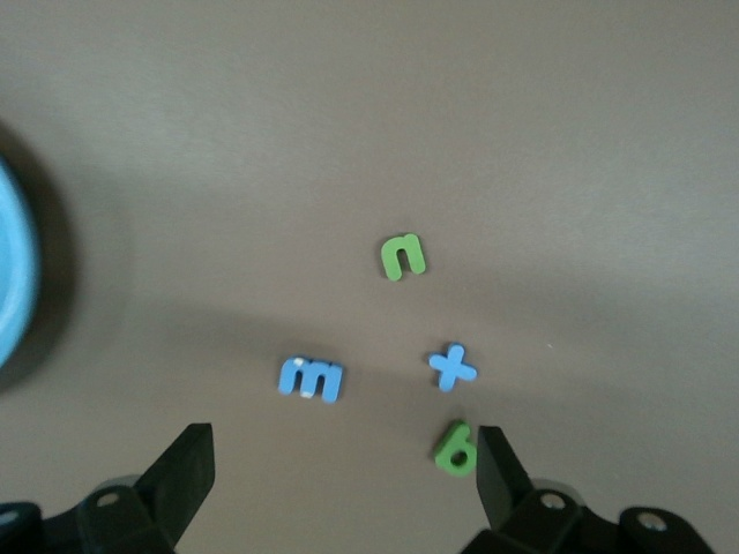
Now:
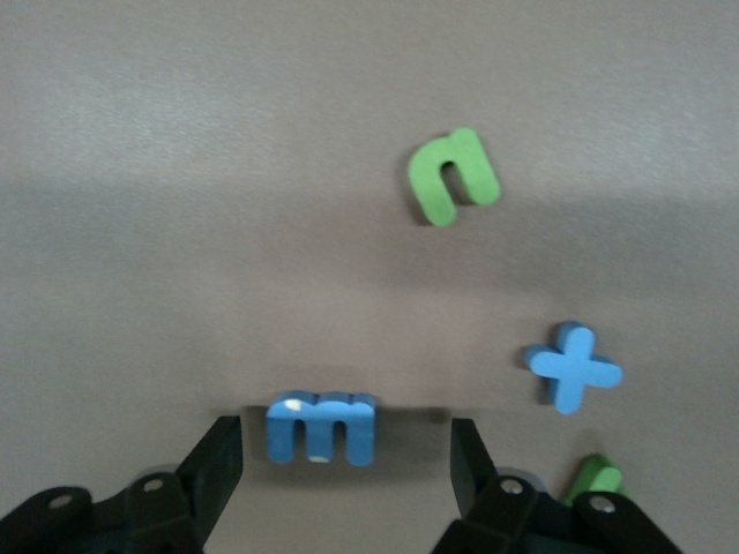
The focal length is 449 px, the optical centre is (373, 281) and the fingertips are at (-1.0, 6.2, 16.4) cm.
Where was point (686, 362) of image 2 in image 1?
[513, 373]
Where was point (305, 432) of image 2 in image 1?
[301, 378]
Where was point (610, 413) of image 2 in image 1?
[468, 395]
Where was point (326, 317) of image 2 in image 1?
[324, 317]
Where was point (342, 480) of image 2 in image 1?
[316, 410]
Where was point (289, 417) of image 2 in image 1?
[294, 368]
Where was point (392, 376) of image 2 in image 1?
[354, 355]
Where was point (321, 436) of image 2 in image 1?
[310, 382]
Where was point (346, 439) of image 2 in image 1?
[324, 386]
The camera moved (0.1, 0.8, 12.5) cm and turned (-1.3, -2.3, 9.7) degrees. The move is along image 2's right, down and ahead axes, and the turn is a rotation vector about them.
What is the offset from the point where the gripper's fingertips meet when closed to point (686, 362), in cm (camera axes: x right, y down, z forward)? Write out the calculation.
In image 1: (513, 373)
Lens distortion: small
Without the rotation = (513, 373) rotated by (1.3, 2.3, -9.7) degrees = (545, 337)
Shift in x = 545 - 686 = -141 px
Pixels from centre = 545 - 373 = 172 px
Depth = (focal length * move right - pixels from centre * move ahead) / shift = (449 * 0.1 - 172 * 12.5) / (-141) = (44.9 - 2150) / (-141) = -2105.1 / (-141) = 14.9 cm
Right of the camera = (x - centre x) * depth / focal length = (686 - 373) * 14.9 / 449 = 10.4 cm
Down from the camera = (y - centre y) * depth / focal length = (362 - 281) * 14.9 / 449 = 2.7 cm
From the fingertips = (right, down, depth) - fingertips = (10.4, 2.7, 14.9) - (-1.0, 6.2, 16.4) = (11.4, -3.5, -1.5) cm
Between the fingers? no
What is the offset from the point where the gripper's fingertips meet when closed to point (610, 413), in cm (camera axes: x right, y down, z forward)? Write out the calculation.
In image 1: (468, 395)
Lens distortion: small
Without the rotation = (468, 395) rotated by (1.3, 2.3, -9.7) degrees = (504, 366)
Shift in x = 504 - 610 = -106 px
Pixels from centre = 504 - 373 = 131 px
Depth = (focal length * move right - pixels from centre * move ahead) / shift = (449 * 0.1 - 131 * 12.5) / (-106) = (44.9 - 1637.5) / (-106) = -1592.6 / (-106) = 15.0 cm
Right of the camera = (x - centre x) * depth / focal length = (610 - 373) * 15.0 / 449 = 7.9 cm
Down from the camera = (y - centre y) * depth / focal length = (413 - 281) * 15.0 / 449 = 4.4 cm
From the fingertips = (right, down, depth) - fingertips = (7.9, 4.4, 15.0) - (-1.0, 6.2, 16.4) = (8.9, -1.8, -1.4) cm
Between the fingers? no
